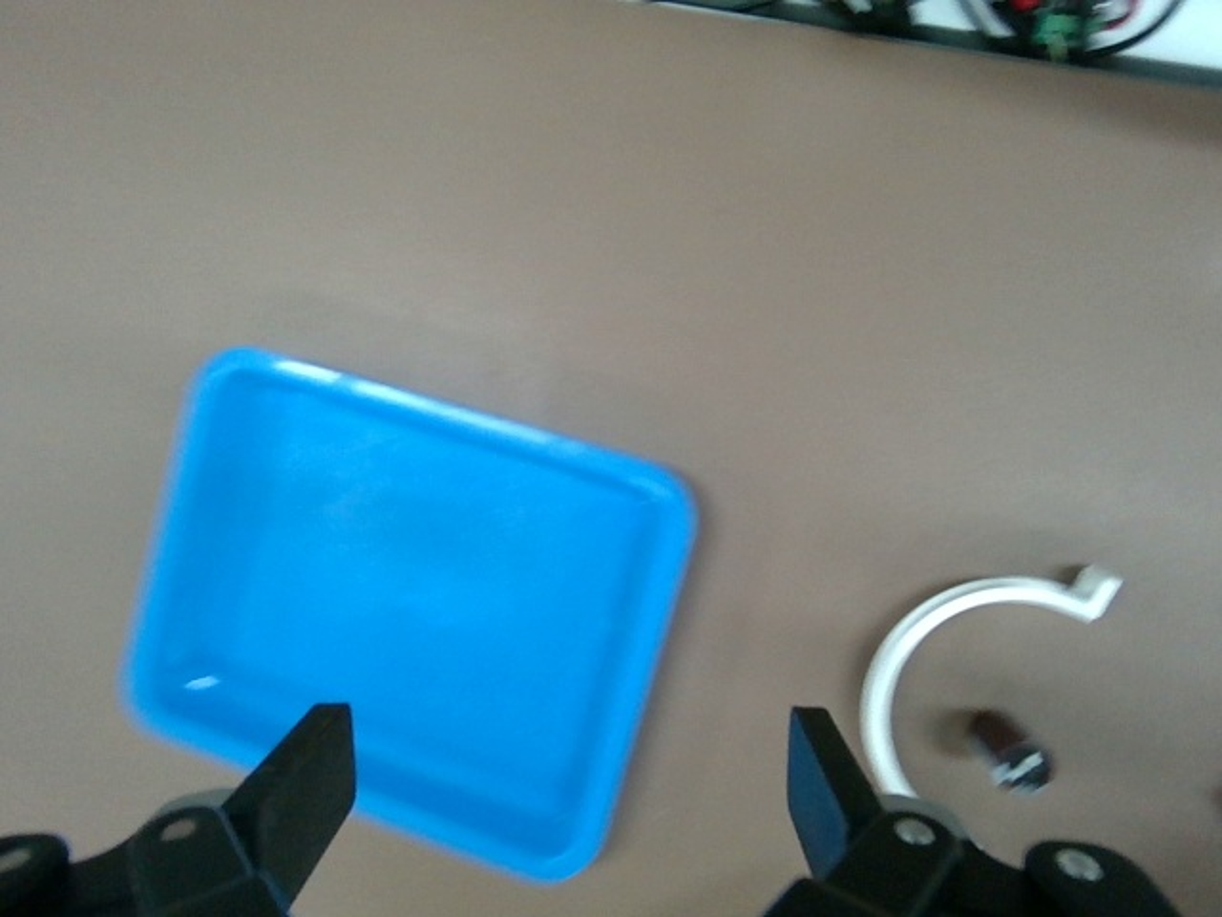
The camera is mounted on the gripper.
Prompt: In this picture, how far from the camera is the tray at (419, 574)? Tell me briefly.
Response: The depth is 18.9 inches.

Prompt: Longest side of the tray at (419, 574) — how long? Tell me briefly.
Response: 13.2 inches.

Prompt: Do you know how wide the tray at (419, 574) is? Tell me briefly.
Response: It measures about 9.2 inches.

